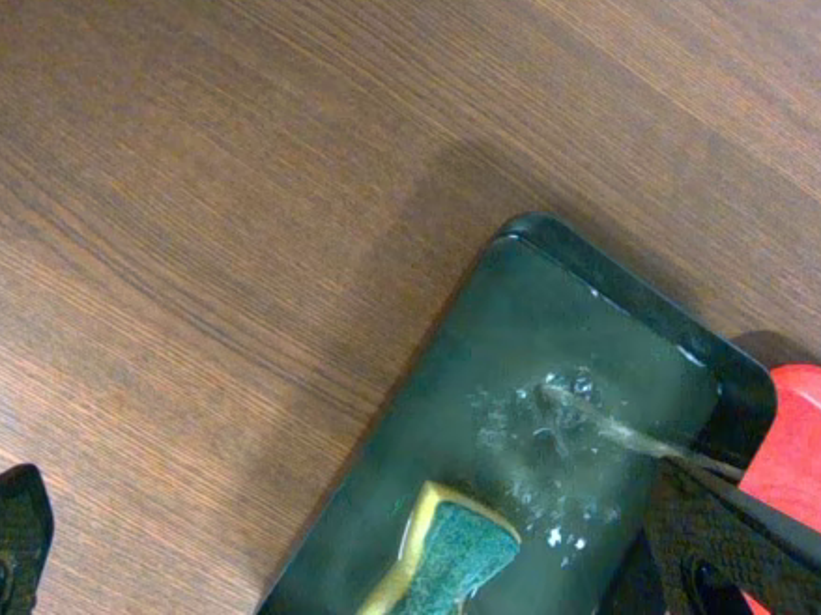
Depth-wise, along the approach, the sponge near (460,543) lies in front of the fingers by 15.2 cm.
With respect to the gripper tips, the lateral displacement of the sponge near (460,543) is 5.6 cm to the right.
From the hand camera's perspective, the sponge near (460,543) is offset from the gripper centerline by 18.9 cm down.
